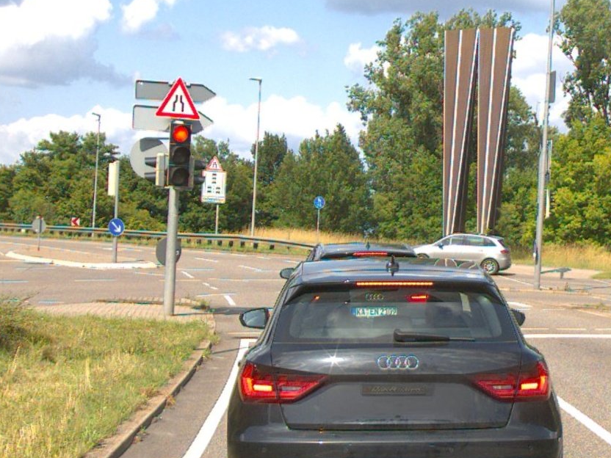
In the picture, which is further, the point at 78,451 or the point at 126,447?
the point at 126,447

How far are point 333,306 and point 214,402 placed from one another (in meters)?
5.40

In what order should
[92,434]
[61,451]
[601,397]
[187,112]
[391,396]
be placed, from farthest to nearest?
[187,112] > [601,397] > [92,434] > [61,451] > [391,396]

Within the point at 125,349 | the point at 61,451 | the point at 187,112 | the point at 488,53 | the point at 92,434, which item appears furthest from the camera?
the point at 488,53

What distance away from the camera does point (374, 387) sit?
584 cm

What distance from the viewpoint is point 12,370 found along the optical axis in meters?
11.2

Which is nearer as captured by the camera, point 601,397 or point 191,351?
point 601,397

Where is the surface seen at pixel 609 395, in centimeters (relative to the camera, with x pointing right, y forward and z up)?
(301, 1155, -157)

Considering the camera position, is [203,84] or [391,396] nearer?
[391,396]

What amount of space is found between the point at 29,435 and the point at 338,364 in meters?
3.38

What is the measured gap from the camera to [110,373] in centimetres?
1206

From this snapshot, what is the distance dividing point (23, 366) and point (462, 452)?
7078 mm

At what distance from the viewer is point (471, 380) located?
5.70 meters

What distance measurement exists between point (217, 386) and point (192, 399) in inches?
42.3

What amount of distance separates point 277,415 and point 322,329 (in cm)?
47

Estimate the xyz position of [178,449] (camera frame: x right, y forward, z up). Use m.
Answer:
(-0.92, 8.77, -1.54)

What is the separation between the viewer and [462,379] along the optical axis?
5.66 metres

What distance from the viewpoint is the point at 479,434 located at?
5.63m

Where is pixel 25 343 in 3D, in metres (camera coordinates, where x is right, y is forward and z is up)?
(-3.31, 14.39, -1.29)

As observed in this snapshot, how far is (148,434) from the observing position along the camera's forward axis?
936cm

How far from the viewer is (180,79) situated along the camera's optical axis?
2233cm

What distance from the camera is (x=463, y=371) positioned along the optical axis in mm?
5587

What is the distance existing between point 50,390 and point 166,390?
4.28 feet
